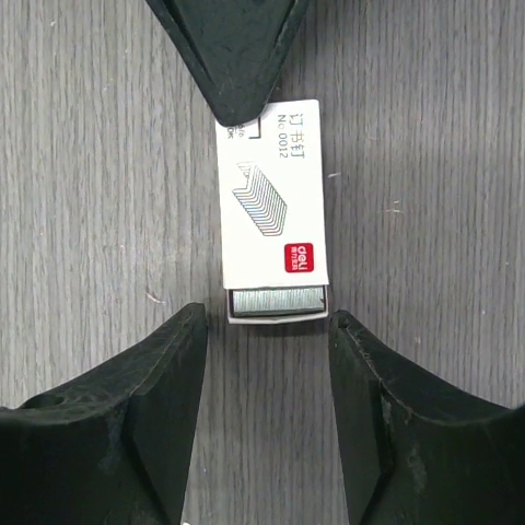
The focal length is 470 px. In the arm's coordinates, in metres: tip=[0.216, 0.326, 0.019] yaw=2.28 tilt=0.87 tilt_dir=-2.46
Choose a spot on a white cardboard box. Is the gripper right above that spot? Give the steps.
White cardboard box: pixel (273, 197)
Going straight down, the gripper lands at: (265, 317)
Gap right in the image ≈ 0.002 m
Gap up in the image ≈ 0.036 m
Image right, in the arm's axes = (cos(yaw), sin(yaw)) = (cos(2.28), sin(2.28)) = (-0.651, 0.759)
Image up, in the arm's axes = (-sin(yaw), cos(yaw)) = (-0.759, -0.651)
Move = gap right × image right + gap up × image up = 0.002 × (-0.651, 0.759) + 0.036 × (-0.759, -0.651) = (-0.029, -0.022) m
Goal = tip + move = (0.216, 0.326) + (-0.029, -0.022) = (0.187, 0.304) m
Distance to move = √((-0.029)² + (-0.022)²) = 0.036 m
Lined up (within 0.02 m)? 0.036 ≥ 0.02, so no
